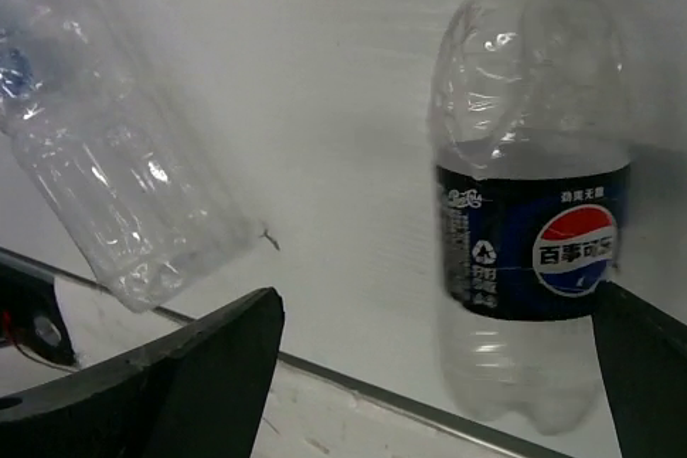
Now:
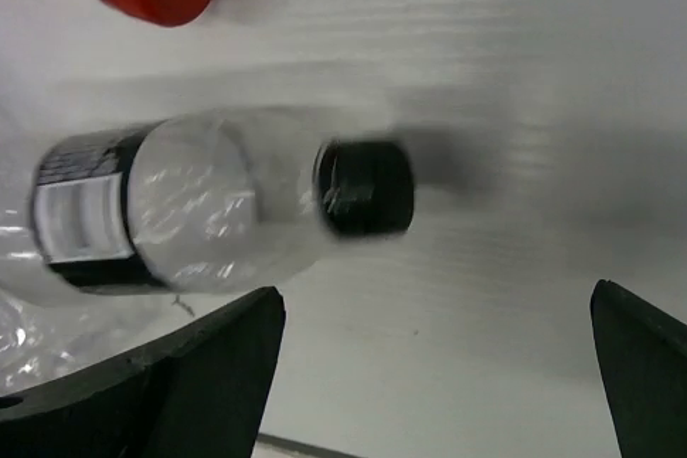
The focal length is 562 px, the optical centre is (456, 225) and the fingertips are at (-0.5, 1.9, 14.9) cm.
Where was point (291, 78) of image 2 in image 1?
[390, 45]
